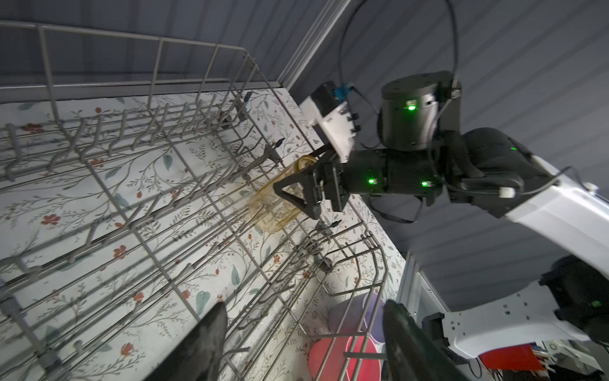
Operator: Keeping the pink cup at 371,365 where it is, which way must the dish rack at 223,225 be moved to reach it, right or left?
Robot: right
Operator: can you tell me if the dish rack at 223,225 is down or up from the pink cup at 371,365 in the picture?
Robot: up
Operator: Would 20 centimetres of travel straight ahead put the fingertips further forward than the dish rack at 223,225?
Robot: no
